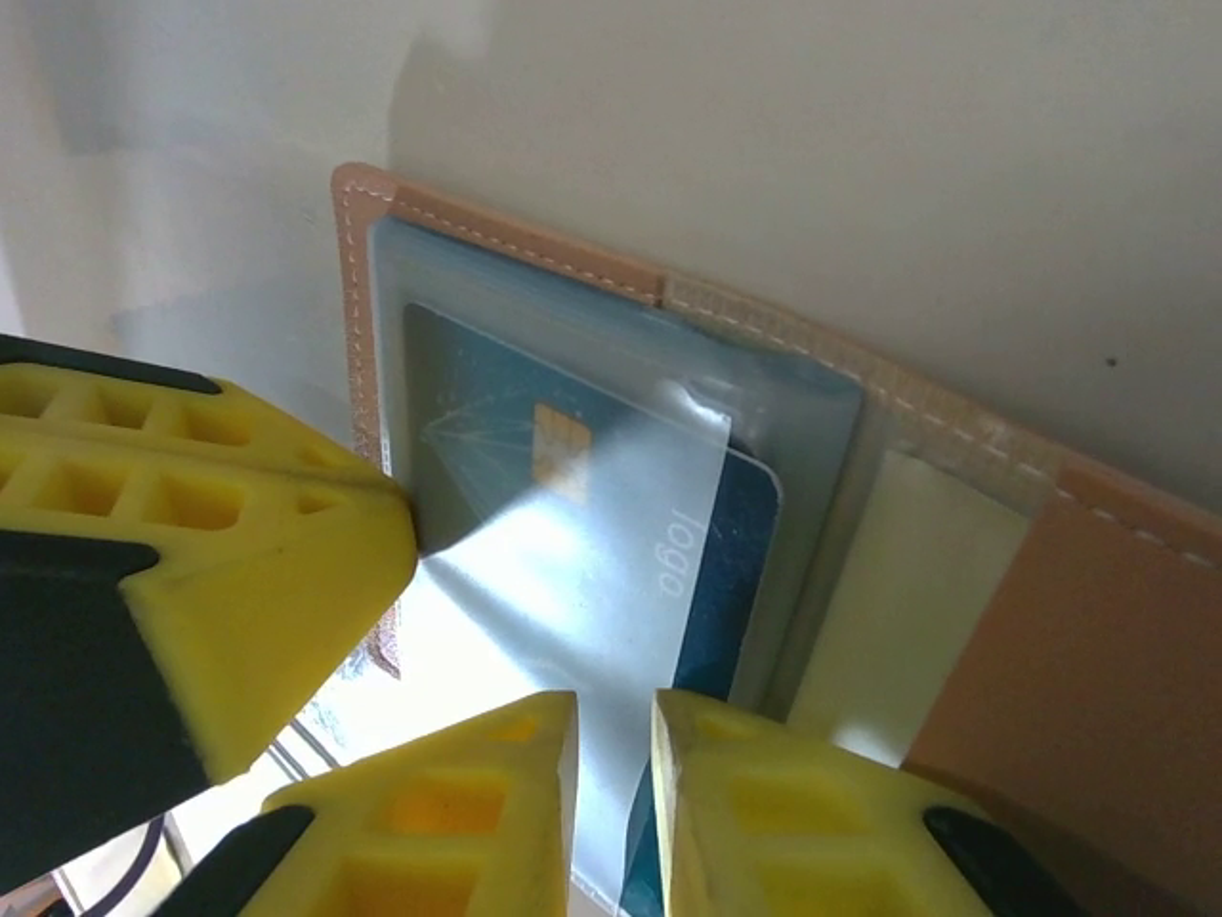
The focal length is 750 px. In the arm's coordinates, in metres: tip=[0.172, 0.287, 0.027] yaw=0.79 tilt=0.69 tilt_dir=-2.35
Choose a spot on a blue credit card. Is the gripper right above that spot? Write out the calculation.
Blue credit card: at (573, 497)
Going straight down, the gripper lands at: (643, 703)
Error right in the image ≈ -0.012 m
Error up in the image ≈ 0.026 m
Image right, in the arm's axes = (cos(yaw), sin(yaw)) = (cos(0.79), sin(0.79)) = (0.704, 0.710)
Image up, in the arm's axes = (-sin(yaw), cos(yaw)) = (-0.710, 0.704)
Move = error right × image right + error up × image up = -0.012 × (0.704, 0.710) + 0.026 × (-0.710, 0.704) = (-0.027, 0.010) m
New position = tip + move = (0.172, 0.287) + (-0.027, 0.010) = (0.145, 0.297) m
Distance to move = √((-0.027)² + 0.010²) = 0.029 m
Lined up (within 0.02 m)? 0.029 ≥ 0.02, so no
